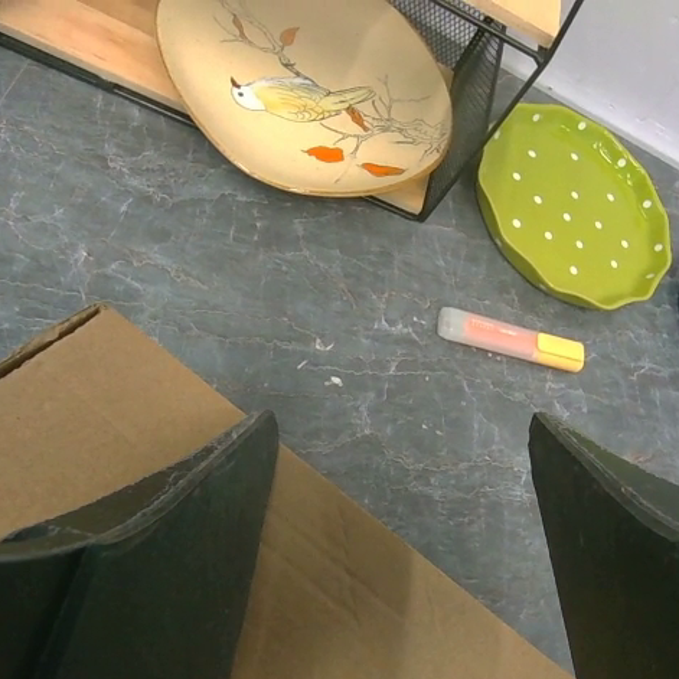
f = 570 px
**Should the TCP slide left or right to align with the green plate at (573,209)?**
Right.

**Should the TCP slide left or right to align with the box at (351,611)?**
Left.

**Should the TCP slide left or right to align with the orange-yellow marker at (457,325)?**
Right.

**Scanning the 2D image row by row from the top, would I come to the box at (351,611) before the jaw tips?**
No.

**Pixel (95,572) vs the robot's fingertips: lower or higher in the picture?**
Lower.

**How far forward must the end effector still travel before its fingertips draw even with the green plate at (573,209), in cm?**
32 centimetres.

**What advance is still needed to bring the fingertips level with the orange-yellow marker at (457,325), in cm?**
18 centimetres.

